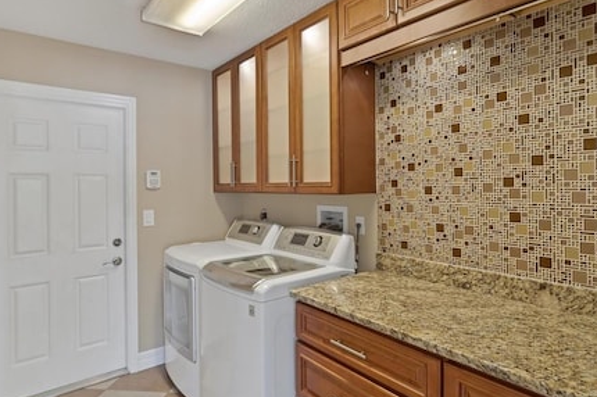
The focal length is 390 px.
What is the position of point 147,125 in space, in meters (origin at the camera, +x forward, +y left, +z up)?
(2.84, 1.08, 0.53)

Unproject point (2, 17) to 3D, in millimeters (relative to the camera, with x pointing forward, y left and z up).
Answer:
(2184, 1621, 997)

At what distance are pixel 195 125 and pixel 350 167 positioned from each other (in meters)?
1.57

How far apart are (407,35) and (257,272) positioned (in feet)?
4.23

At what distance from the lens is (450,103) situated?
5.72 ft

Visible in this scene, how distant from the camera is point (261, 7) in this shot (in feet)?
6.53

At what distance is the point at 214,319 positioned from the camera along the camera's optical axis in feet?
6.59

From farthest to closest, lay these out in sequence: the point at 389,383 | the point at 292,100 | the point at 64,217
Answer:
1. the point at 64,217
2. the point at 292,100
3. the point at 389,383

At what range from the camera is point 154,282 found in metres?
2.90

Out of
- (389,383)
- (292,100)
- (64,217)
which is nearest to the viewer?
(389,383)

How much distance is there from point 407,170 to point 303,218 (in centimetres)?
88

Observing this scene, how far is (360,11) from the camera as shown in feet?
5.77

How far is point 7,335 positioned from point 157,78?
74.4 inches

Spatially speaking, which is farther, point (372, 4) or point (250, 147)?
point (250, 147)

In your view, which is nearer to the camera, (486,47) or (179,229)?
(486,47)

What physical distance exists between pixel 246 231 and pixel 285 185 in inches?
29.6

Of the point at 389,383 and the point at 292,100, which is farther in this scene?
the point at 292,100

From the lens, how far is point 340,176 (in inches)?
76.2

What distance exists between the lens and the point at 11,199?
2413 millimetres

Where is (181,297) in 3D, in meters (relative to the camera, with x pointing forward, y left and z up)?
(2.47, 0.72, -0.61)

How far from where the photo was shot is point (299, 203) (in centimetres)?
264

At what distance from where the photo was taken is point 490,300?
153 cm

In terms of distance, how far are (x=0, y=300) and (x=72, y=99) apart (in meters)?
1.29
